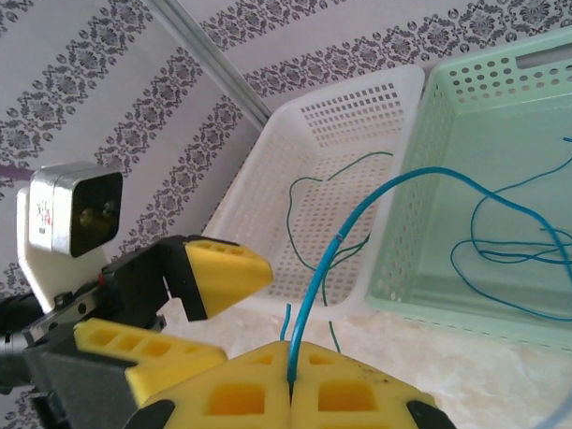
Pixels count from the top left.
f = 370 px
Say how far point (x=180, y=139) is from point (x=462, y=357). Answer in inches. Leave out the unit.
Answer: 25.5
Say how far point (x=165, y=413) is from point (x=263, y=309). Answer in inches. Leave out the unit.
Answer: 13.1
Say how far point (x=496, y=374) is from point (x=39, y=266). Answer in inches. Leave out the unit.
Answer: 14.2
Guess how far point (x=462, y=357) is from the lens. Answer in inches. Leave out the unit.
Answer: 13.6
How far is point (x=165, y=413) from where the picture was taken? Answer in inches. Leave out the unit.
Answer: 2.4
